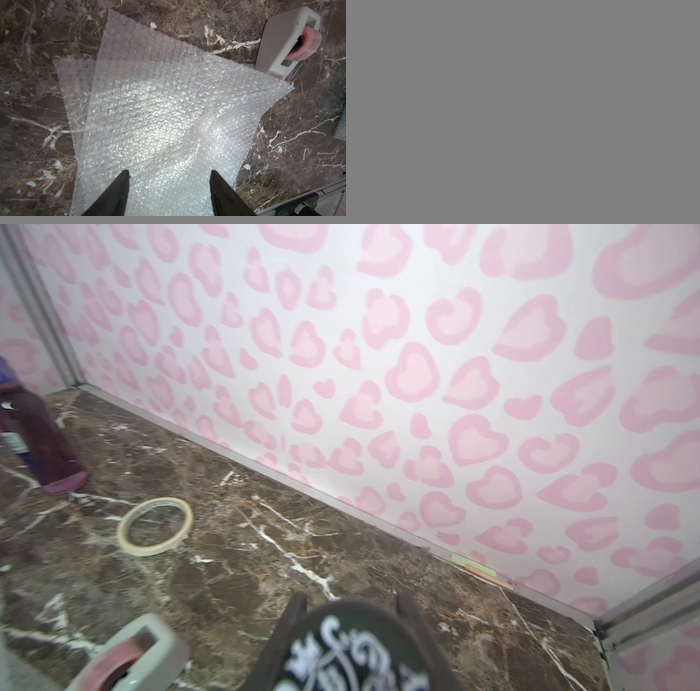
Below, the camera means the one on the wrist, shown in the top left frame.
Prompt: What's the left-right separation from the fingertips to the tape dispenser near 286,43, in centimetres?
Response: That's 18.3 cm to the right.

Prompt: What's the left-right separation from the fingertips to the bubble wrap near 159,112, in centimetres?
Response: That's 1.5 cm to the left.

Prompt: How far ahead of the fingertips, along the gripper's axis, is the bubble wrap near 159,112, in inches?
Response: Approximately 4.2 in.

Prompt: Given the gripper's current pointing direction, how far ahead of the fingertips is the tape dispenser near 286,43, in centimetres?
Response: About 14.8 cm.

